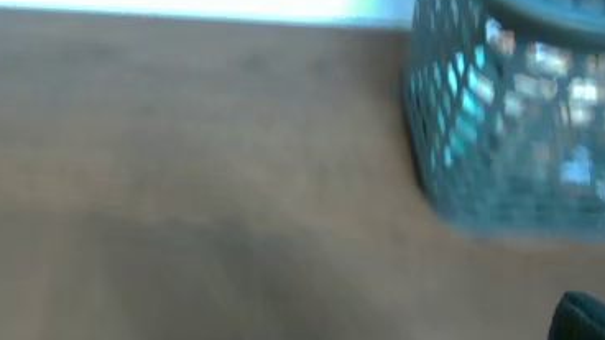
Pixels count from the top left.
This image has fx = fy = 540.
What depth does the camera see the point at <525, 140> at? 41.9 centimeters.
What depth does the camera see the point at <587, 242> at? 55.7 centimeters.
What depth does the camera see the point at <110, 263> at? 48.1 centimeters.
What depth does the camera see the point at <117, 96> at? 62.2 centimeters.
